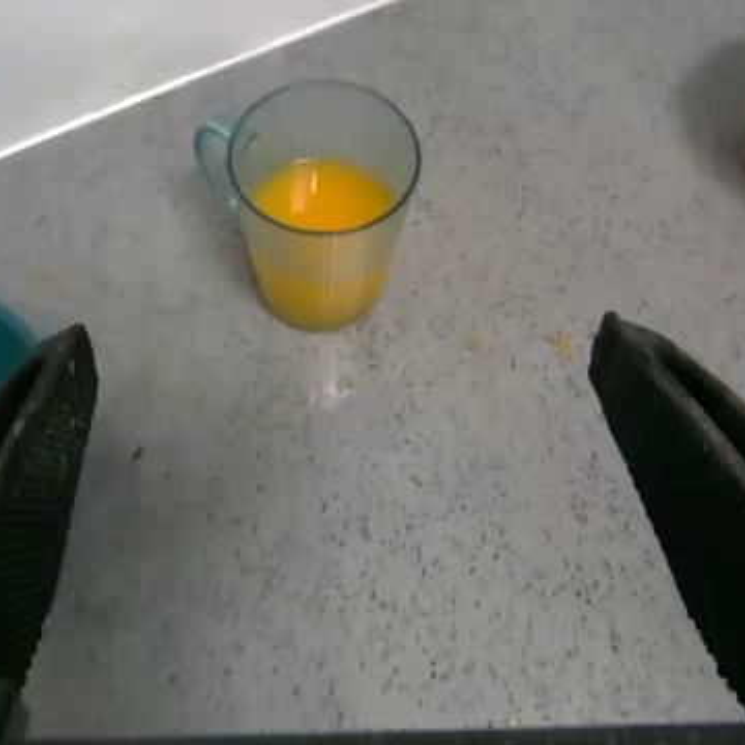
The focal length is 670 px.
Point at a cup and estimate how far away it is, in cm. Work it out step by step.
Pixel: (328, 123)
Endpoints: (248, 237), (419, 155)
Size in the image = √((419 - 248)² + (237 - 155)²) = 190 px
Physical size ≈ 8.2 cm
Depth = focal length · physical size / size in the image = 670 · 8.2 / 190 = 28.9 cm
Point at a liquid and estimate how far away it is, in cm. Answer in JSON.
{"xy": [321, 272], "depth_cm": 30.1}
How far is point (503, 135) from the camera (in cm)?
42.2
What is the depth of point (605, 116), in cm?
42.6
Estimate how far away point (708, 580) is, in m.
0.086
